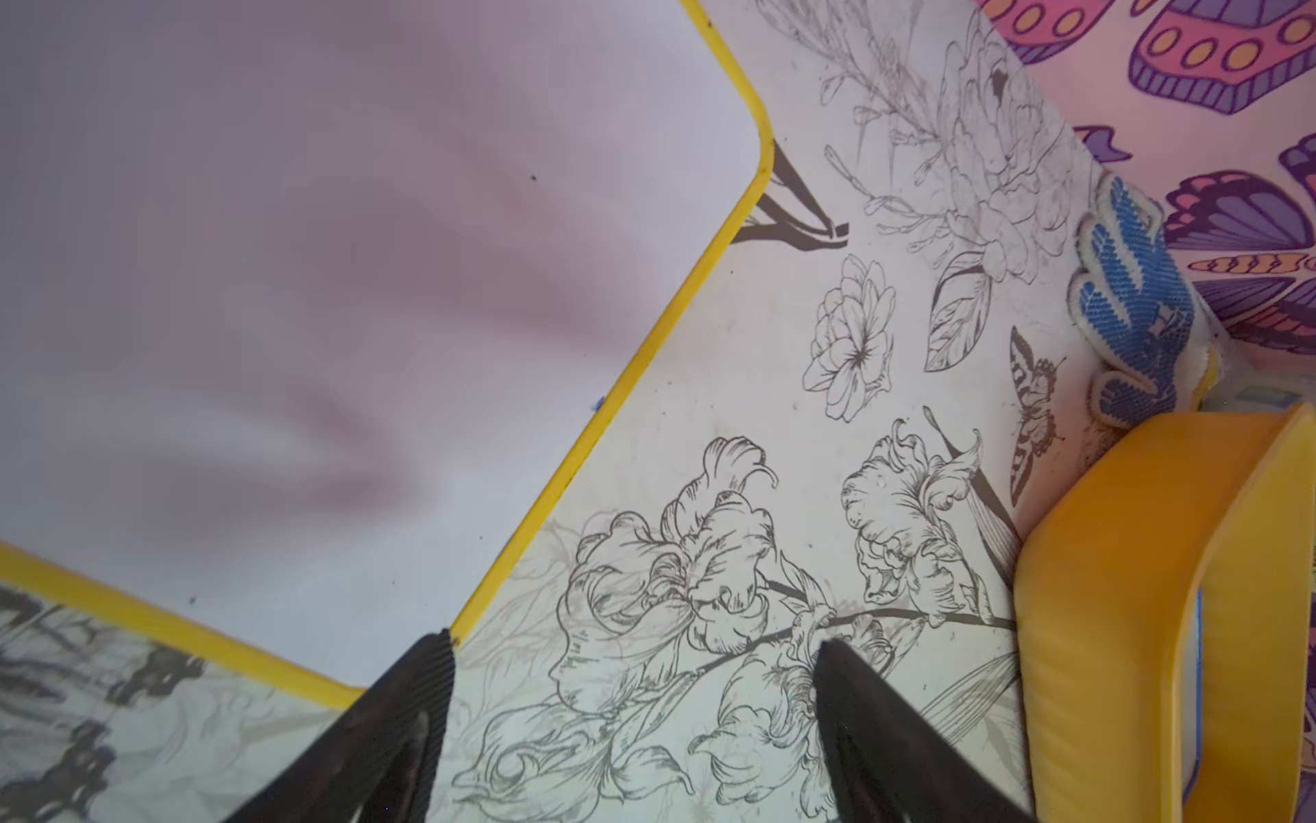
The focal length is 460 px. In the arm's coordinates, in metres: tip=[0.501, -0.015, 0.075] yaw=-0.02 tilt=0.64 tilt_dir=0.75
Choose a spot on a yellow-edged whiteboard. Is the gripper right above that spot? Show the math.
Yellow-edged whiteboard: pixel (357, 284)
Going straight down, the gripper lands at: (552, 569)
Gap right in the image ≈ -0.051 m
Gap up in the image ≈ 0.077 m
Image right, in the arm's axes = (cos(yaw), sin(yaw)) = (cos(-0.02), sin(-0.02)) = (1.000, -0.020)
Image up, in the arm's axes = (-sin(yaw), cos(yaw)) = (0.020, 1.000)
Move = gap right × image right + gap up × image up = -0.051 × (1.000, -0.020) + 0.077 × (0.020, 1.000) = (-0.049, 0.078) m
Target = tip + move = (0.501, -0.015) + (-0.049, 0.078) = (0.452, 0.063) m
Distance to move = √((-0.049)² + 0.078²) = 0.092 m
Lined up (within 0.02 m)? 0.092 ≥ 0.02, so no
